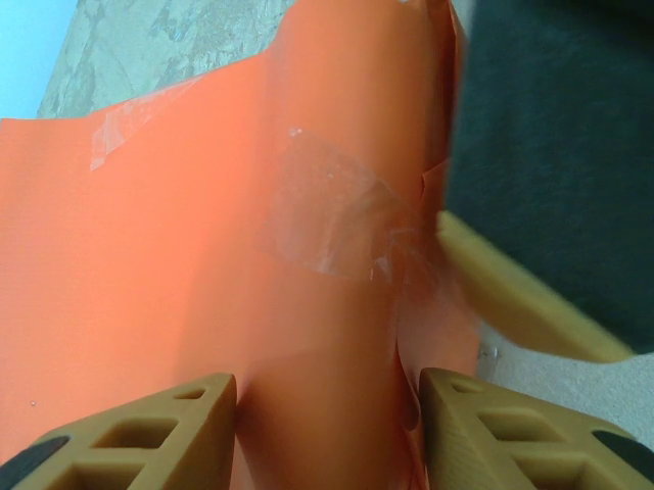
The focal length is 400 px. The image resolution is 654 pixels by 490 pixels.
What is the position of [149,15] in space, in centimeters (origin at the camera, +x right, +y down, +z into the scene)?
(-13.9, -18.2, 31.6)

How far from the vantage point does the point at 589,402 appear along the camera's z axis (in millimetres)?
112

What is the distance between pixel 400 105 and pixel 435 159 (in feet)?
0.044

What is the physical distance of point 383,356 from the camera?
0.075 m

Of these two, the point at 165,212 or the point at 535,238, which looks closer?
the point at 535,238

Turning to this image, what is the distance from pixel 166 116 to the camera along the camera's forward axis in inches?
5.23

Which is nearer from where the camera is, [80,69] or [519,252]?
[519,252]

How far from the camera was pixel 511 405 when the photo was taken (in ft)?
0.235

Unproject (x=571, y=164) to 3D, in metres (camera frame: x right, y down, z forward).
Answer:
(0.035, -0.011, 0.055)

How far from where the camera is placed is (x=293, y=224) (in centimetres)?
8.4

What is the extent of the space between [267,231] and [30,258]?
0.122m

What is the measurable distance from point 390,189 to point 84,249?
118mm

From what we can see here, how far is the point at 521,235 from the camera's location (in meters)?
0.063

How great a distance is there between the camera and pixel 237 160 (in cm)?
11.3

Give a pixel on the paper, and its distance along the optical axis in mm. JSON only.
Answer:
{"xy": [154, 287], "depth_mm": 120}

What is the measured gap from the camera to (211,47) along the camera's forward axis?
10.14 inches

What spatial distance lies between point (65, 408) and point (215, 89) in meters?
0.115

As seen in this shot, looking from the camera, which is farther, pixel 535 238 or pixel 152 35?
pixel 152 35
